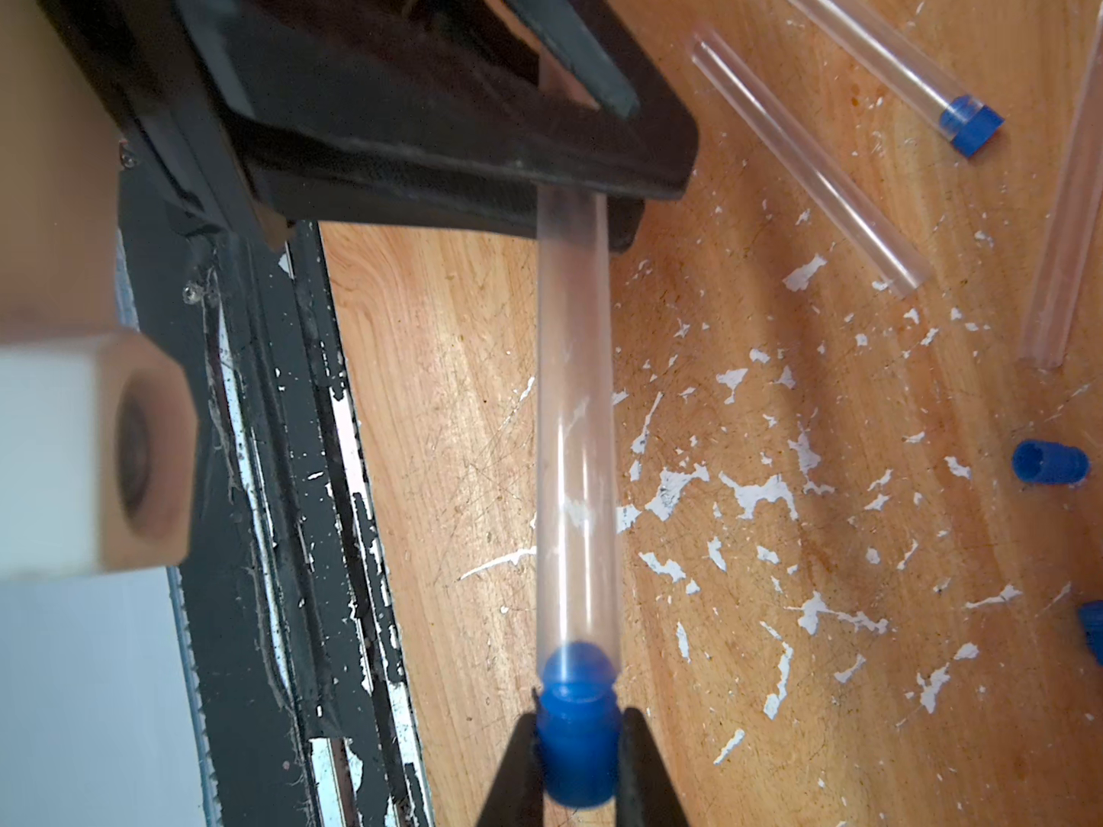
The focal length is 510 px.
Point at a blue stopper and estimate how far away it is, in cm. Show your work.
Pixel: (579, 751)
Opposite edges: (536, 725), (621, 725)
Size in the image = 621 - 536 = 85 px
True size ~ 1.4 cm
Depth = focal length * true size / size in the image = 510 * 1.4 / 85 = 8.4 cm
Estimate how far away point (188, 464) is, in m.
0.075
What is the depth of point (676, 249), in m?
0.242
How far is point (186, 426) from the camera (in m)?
0.075
